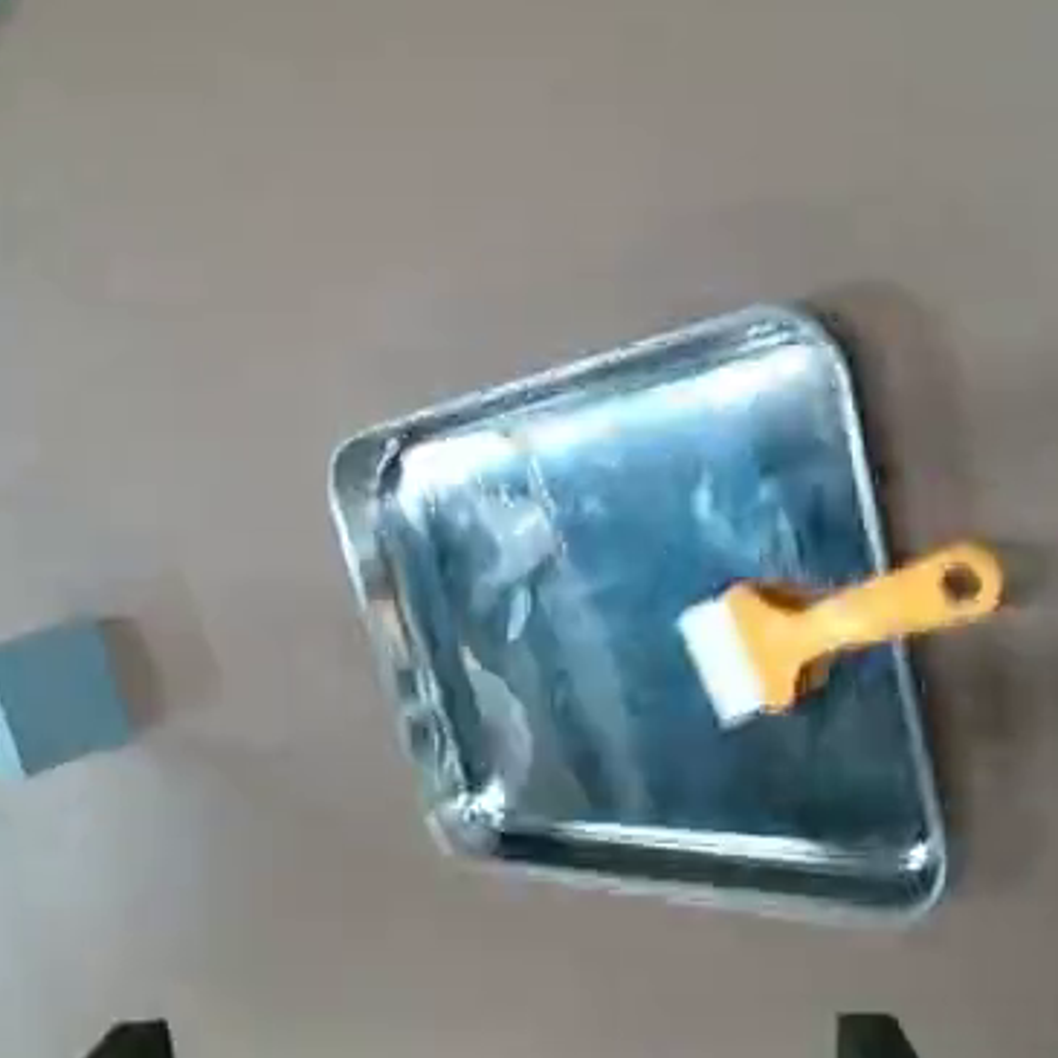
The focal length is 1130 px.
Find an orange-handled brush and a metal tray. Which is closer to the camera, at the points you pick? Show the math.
Orange-handled brush: pixel (836, 624), depth ≈ 35.2 cm
Metal tray: pixel (514, 769), depth ≈ 51.6 cm
Depths: 35.2 < 51.6
Answer: orange-handled brush
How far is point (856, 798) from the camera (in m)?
0.390
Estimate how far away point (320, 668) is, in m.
0.603
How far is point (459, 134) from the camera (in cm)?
42.6
